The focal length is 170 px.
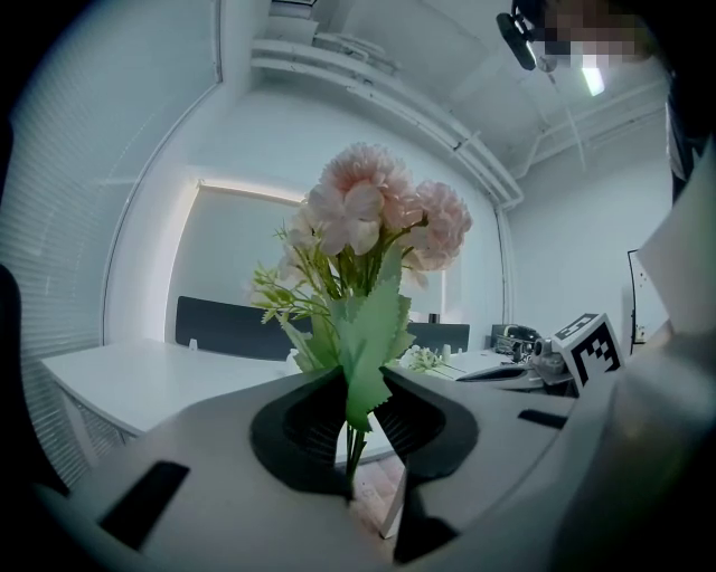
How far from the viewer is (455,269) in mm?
1405

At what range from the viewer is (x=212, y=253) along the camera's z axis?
0.777m

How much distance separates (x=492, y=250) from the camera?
173.1cm

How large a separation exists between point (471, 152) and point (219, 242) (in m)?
2.429

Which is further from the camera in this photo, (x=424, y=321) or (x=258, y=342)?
(x=424, y=321)

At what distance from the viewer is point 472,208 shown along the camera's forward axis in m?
1.640

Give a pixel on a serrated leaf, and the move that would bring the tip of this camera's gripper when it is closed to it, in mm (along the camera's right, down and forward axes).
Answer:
[369, 335], offset (-1, -26, -18)

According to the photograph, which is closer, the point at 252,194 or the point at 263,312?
the point at 263,312

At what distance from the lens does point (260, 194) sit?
2.989 feet

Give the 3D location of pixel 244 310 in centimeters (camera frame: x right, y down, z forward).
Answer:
(-52.2, 10.9, 68.8)

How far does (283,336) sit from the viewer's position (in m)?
0.745

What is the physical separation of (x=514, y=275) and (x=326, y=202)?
2728 mm

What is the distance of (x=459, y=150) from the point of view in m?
1.296

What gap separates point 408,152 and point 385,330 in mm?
1869

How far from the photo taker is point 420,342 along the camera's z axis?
1.018m

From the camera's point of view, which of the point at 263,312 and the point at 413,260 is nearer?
the point at 413,260

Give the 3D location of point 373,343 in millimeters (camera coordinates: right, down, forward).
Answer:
(9, 32, 92)

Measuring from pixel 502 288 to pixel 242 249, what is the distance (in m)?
2.695
